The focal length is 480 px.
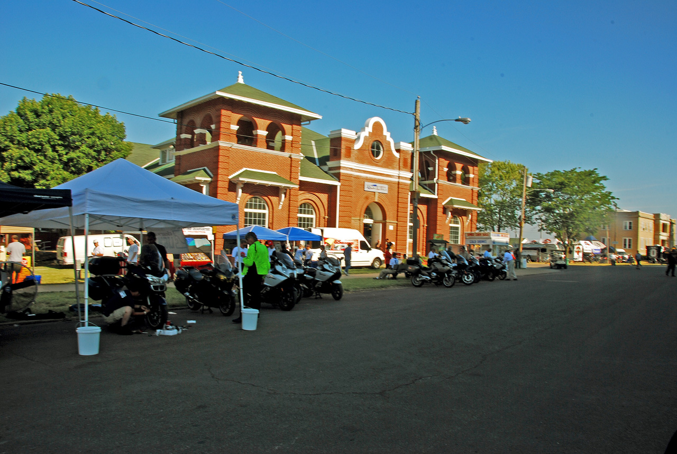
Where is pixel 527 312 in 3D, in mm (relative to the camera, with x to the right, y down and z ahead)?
(4711, 2127, 11984)

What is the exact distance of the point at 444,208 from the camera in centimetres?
4106

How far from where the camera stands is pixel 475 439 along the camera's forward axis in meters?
3.98

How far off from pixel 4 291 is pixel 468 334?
8.28 meters

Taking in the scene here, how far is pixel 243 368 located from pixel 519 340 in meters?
4.87

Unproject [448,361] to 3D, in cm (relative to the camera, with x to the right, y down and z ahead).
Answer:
(155, 188, 673)

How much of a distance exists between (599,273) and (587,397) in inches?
1319

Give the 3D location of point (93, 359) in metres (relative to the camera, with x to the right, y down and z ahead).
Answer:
(-3.28, 1.78, 6.43)

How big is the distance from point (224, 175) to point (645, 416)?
2396cm

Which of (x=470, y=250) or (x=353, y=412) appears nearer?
(x=353, y=412)

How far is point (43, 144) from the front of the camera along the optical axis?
2564 cm

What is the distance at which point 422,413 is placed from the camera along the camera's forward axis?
180 inches

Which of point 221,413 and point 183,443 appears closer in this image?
point 183,443

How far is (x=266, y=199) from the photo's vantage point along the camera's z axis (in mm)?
28094

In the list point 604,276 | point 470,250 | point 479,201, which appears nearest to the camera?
point 604,276

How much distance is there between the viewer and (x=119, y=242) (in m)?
24.2

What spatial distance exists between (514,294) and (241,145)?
16934 millimetres

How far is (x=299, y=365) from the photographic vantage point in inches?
248

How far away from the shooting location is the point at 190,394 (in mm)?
5000

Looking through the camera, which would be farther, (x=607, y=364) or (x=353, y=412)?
(x=607, y=364)

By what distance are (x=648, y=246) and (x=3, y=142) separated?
88488mm

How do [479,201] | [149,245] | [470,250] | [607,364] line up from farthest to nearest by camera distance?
[479,201] → [470,250] → [149,245] → [607,364]

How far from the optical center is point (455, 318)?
10.7 meters
